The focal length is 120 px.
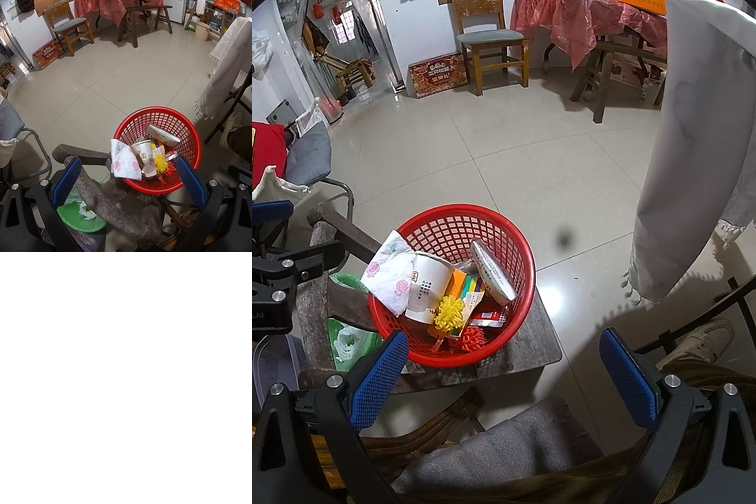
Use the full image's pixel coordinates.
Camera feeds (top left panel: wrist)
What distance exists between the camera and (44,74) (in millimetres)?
1200

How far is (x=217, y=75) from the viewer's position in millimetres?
227

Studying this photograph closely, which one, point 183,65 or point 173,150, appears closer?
point 173,150

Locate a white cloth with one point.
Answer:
[225,68]

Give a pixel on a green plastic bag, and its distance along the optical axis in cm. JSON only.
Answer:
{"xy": [82, 213], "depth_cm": 39.6}

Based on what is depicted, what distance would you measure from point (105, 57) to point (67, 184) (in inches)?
51.91

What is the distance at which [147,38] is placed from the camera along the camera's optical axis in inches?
49.33

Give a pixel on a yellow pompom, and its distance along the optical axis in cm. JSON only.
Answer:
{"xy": [161, 164], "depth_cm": 27.8}

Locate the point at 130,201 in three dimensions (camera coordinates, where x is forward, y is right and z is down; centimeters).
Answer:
(58.4, 2.4, 43.2)

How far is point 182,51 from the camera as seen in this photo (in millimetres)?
1088

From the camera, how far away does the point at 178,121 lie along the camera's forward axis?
31.6cm

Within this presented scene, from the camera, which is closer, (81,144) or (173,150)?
(173,150)

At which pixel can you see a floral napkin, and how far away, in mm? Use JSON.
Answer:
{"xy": [125, 161], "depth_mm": 252}

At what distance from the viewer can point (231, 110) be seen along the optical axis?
45.3 cm

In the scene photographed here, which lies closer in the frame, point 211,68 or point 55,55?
point 211,68

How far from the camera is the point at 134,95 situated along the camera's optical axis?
2.857 ft

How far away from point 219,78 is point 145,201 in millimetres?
420

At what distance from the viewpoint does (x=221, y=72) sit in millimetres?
210

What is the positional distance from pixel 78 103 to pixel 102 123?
29.1 cm

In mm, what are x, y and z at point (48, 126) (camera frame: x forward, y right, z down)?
(849, -645, 2)

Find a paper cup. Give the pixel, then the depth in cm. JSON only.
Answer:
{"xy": [145, 156], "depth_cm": 26.5}

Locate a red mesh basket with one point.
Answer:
(185, 120)

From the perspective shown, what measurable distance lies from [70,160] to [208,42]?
88.74 inches
